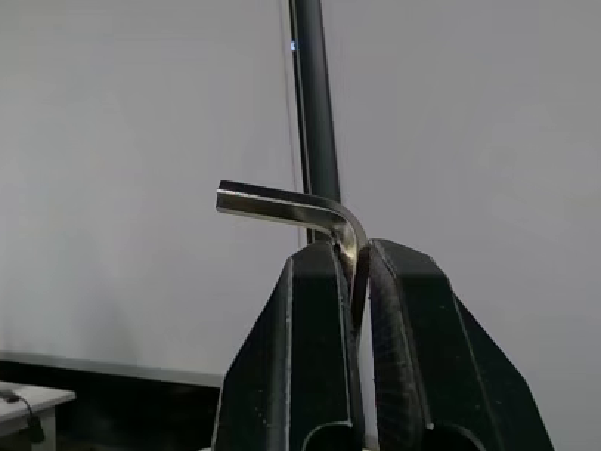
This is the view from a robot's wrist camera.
distance from the loose hex key at (x=294, y=206) to point (x=412, y=274) (millimeters): 32
point (x=262, y=0) to point (x=371, y=92) dist (millimeters): 264
distance camera to the loose hex key at (x=294, y=206) (millimeters): 104
point (x=384, y=271) camera distance (millimeters): 81
